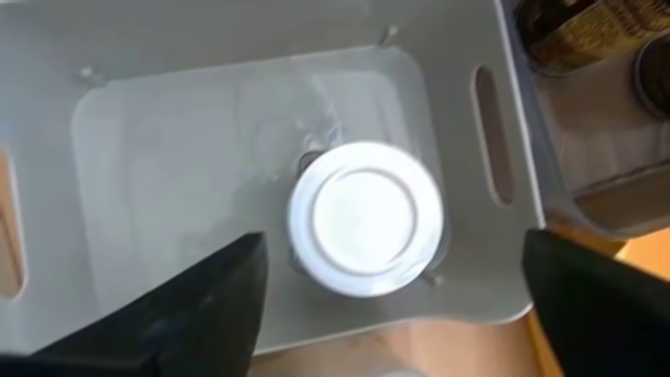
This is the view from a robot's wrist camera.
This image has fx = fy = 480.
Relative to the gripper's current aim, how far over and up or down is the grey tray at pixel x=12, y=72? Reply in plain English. 13.7 cm to the left and 2.9 cm up, then it's aligned.
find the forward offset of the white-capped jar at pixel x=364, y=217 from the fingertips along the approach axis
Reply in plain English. I'd say 2.9 cm.
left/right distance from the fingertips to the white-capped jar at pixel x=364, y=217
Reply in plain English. Just about 0.5 cm to the left.
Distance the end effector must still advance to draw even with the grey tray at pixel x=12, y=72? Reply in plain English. 8.5 cm along the approach axis.
